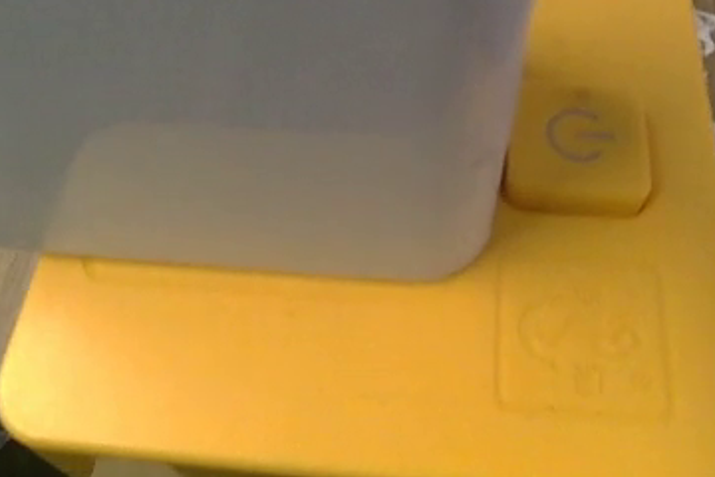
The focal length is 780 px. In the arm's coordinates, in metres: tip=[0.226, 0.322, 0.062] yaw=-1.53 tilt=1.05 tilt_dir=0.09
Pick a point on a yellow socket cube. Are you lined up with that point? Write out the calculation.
Yellow socket cube: pixel (388, 364)
Going straight down, the gripper lands at: (354, 433)
Offset right in the picture ≈ 0.006 m
Offset up in the picture ≈ -0.005 m, ignoring height (the point only appears above the landing spot because of the viewpoint)
Picture right, in the arm's axes = (cos(yaw), sin(yaw)) = (cos(-1.53), sin(-1.53)) = (0.041, -0.999)
Picture up, in the arm's axes = (-sin(yaw), cos(yaw)) = (0.999, 0.041)
Move = offset right × picture right + offset up × picture up = 0.006 × (0.041, -0.999) + (-0.005) × (0.999, 0.041) = (-0.005, -0.006) m
Target = tip + move = (0.226, 0.322) + (-0.005, -0.006) = (0.221, 0.316) m
Length of the move = √((-0.005)² + (-0.006)²) = 0.008 m
Lined up (within 0.02 m)? 0.008 < 0.02, so yes
